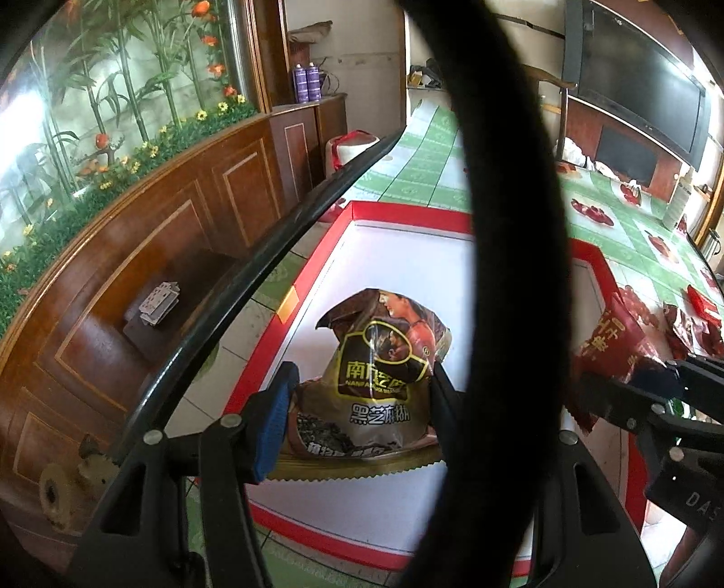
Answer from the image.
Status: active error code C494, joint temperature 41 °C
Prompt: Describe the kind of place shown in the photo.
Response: an indoor room in a home

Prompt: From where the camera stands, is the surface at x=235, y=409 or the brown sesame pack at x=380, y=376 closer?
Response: brown sesame pack at x=380, y=376

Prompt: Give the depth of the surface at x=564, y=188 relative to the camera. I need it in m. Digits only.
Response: 0.361

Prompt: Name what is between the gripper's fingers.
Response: a snack packet

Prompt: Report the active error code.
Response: C494

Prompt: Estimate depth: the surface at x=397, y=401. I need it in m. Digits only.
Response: 0.095

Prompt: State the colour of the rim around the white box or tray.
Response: The rim is red.

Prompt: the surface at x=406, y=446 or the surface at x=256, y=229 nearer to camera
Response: surface at x=406, y=446

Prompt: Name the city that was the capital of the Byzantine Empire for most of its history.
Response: Constantinople

